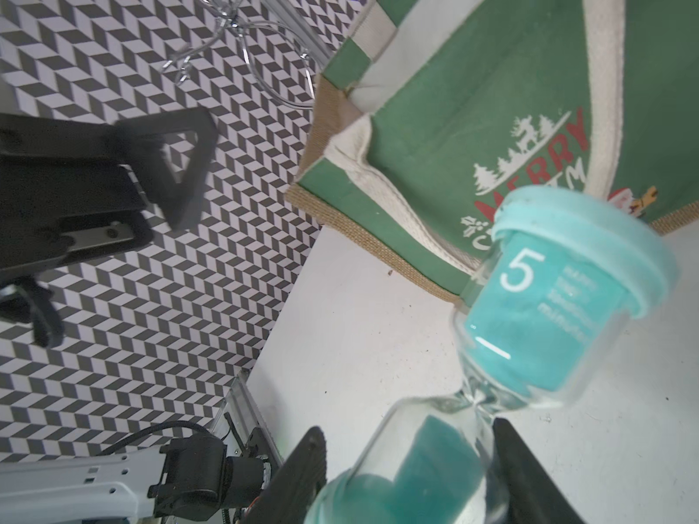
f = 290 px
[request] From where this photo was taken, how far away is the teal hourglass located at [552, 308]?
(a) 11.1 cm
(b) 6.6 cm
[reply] b
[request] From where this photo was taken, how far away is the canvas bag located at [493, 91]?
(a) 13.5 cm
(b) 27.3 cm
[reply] a
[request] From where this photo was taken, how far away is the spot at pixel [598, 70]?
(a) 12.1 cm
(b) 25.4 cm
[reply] a
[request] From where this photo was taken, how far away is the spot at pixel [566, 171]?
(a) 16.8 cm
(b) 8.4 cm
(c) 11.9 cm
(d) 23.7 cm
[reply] a
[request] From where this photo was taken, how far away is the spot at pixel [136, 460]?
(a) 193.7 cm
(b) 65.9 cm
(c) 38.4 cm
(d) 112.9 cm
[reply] c
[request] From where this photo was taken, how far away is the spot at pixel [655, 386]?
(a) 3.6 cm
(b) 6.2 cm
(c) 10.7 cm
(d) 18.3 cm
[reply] d
